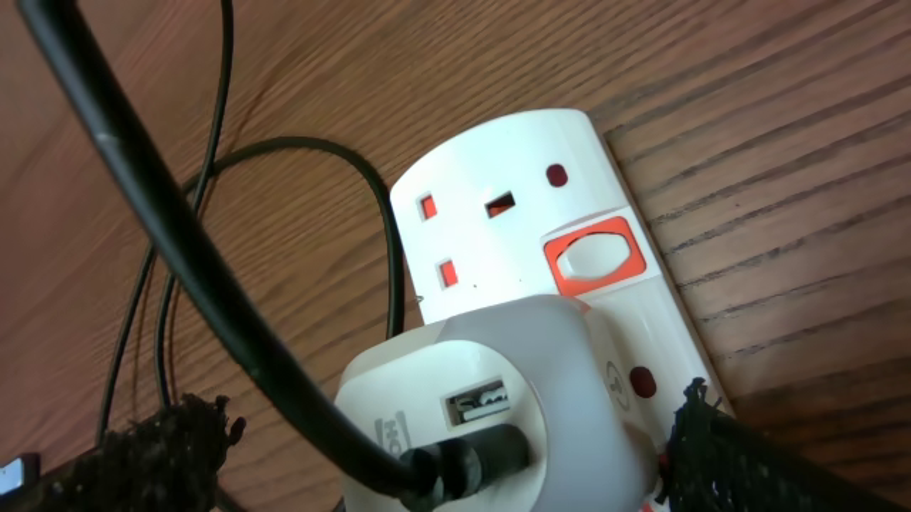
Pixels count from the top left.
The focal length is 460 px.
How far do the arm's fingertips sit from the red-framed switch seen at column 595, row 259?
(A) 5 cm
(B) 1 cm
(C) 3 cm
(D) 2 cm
A
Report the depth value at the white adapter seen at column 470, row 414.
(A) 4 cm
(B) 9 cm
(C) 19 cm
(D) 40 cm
B
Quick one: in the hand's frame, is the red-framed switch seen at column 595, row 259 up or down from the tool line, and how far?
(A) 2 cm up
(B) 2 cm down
A
